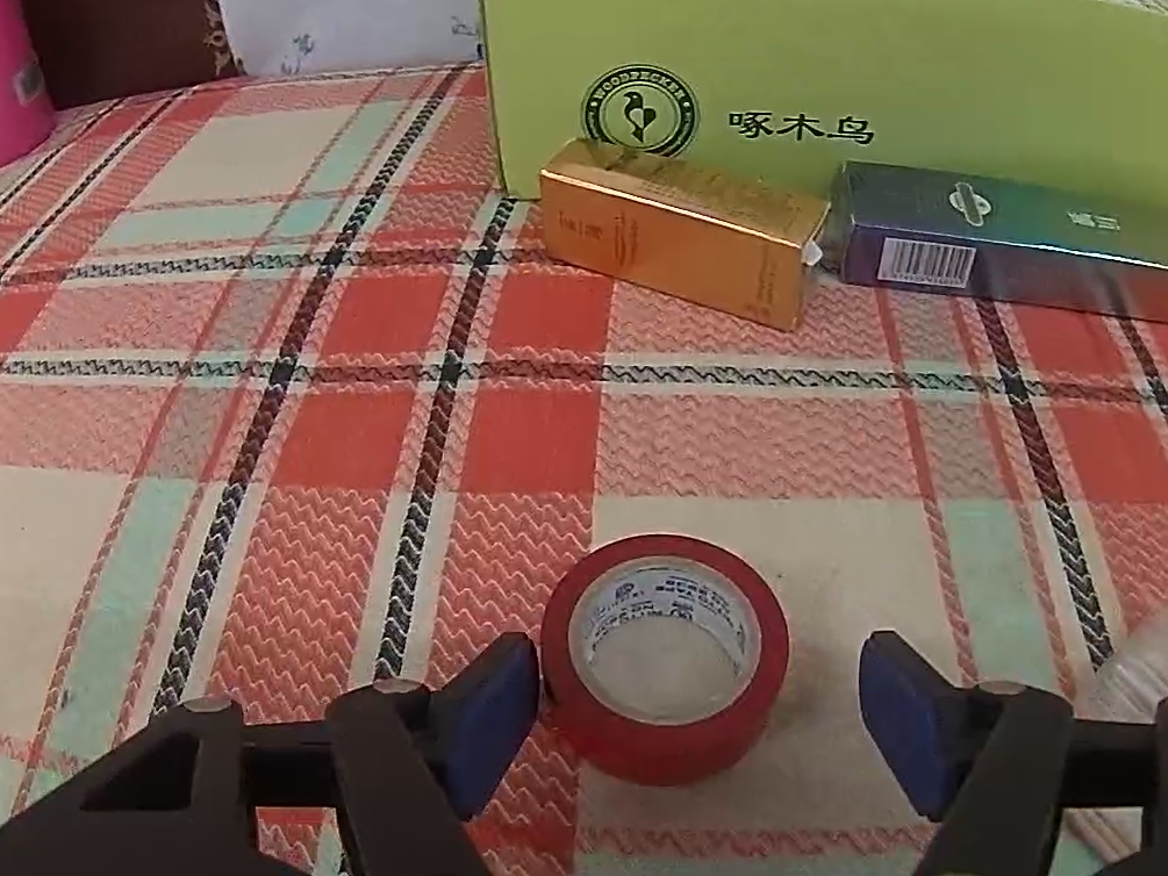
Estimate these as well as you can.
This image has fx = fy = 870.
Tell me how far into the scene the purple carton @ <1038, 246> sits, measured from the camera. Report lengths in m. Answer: 0.239
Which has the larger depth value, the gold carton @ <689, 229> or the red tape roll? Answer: gold carton
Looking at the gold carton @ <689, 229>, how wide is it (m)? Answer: 0.037
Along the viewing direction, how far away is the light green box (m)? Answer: 0.229
